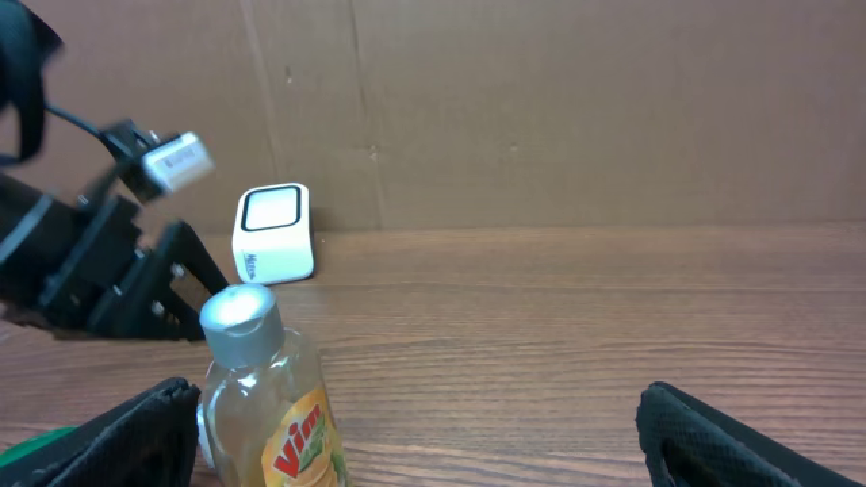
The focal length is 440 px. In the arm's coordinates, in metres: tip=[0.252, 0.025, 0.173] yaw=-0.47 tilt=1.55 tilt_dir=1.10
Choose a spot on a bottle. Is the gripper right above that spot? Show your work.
Bottle: at (271, 394)
Where the gripper would land: below the picture
Offset right in the picture ≈ -0.075 m
Offset up in the picture ≈ 0.070 m
Picture right, in the arm's axes = (cos(yaw), sin(yaw)) = (cos(-0.47), sin(-0.47)) = (0.892, -0.453)
Picture up, in the arm's axes = (-sin(yaw), cos(yaw)) = (0.453, 0.892)
Move = offset right × picture right + offset up × picture up = -0.075 × (0.892, -0.453) + 0.070 × (0.453, 0.892) = (-0.035, 0.096) m
New position = tip + move = (0.252, 0.025) + (-0.035, 0.096) = (0.217, 0.121) m
Length of the move = √((-0.035)² + 0.096²) = 0.102 m
Lined up (within 0.02 m)? 0.102 ≥ 0.02, so no
